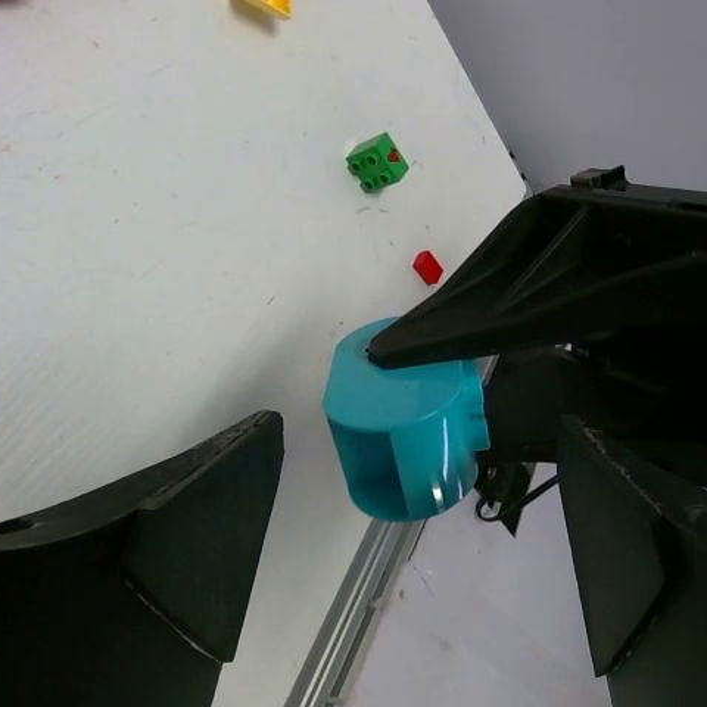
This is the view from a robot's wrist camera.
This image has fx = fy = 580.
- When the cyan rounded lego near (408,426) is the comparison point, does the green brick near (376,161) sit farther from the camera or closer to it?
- Farther
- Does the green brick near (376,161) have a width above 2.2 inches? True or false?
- False
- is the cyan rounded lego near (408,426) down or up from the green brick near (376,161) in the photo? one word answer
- Down
